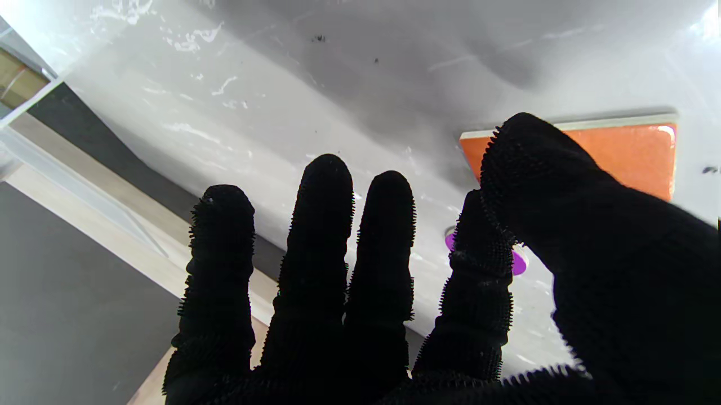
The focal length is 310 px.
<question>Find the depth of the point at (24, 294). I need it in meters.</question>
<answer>The point at (24, 294) sits about 0.417 m away.</answer>
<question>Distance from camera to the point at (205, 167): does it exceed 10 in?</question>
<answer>Yes</answer>
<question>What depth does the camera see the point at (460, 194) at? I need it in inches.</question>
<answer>That's 5.4 in.</answer>
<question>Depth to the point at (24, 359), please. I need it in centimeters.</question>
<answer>Roughly 39.5 cm from the viewpoint.</answer>
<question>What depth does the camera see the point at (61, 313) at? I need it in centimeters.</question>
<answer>Looks like 42.5 cm.</answer>
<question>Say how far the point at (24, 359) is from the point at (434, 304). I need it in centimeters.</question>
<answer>About 53.3 cm, straight-line.</answer>
